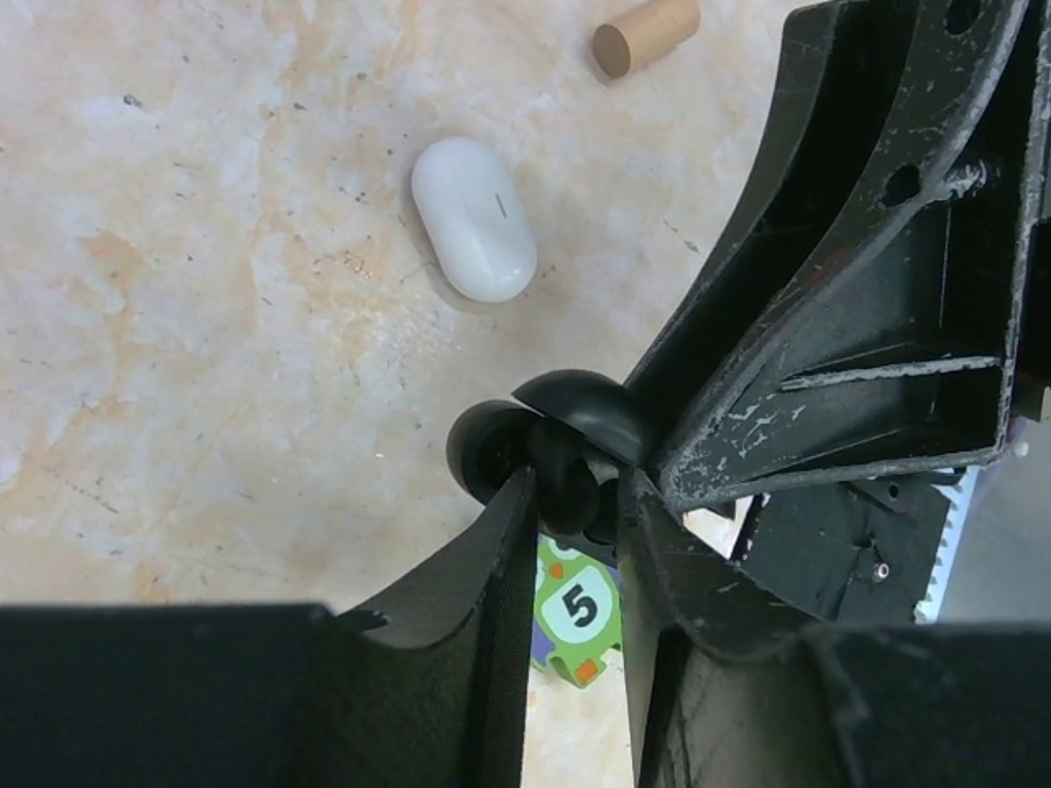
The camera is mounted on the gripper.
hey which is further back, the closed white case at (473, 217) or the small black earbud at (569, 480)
It would be the closed white case.
